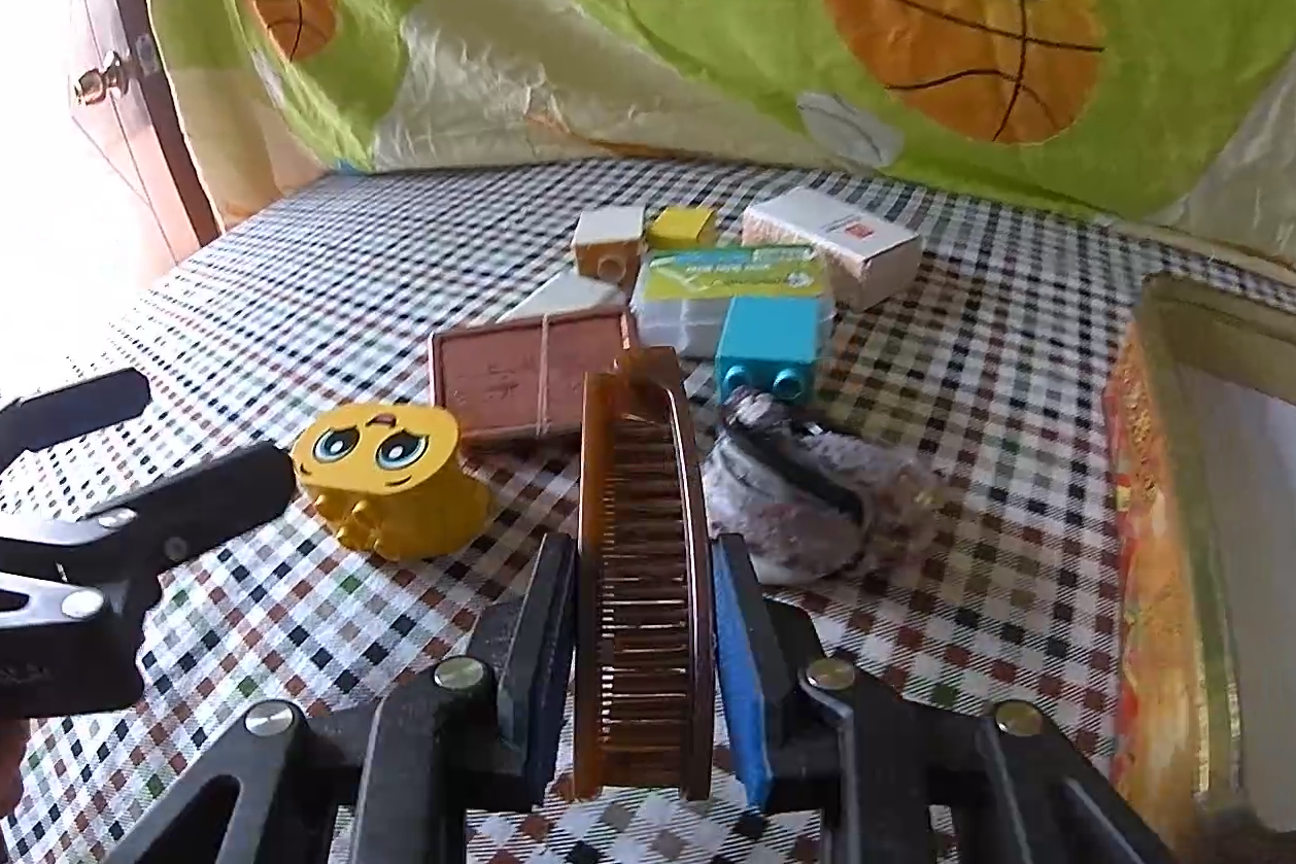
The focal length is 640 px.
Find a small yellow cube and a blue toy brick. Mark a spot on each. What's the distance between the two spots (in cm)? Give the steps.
Small yellow cube: at (684, 226), depth ≈ 28.3 cm
Blue toy brick: at (771, 337), depth ≈ 20.4 cm
Difference across the image ≈ 6.2 cm
Depth difference = 28.3 - 20.4 = 7.9 cm
Distance = sqrt(difference across the image^2 + depth difference^2) = sqrt(6.2^2 + 7.9^2) = 10.0 cm
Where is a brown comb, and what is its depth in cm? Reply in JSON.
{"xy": [644, 667], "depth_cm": 10.0}
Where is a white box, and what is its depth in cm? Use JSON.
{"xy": [874, 253], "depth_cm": 24.9}
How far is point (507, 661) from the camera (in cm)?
8.0
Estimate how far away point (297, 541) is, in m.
0.197
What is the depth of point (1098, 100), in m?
0.237
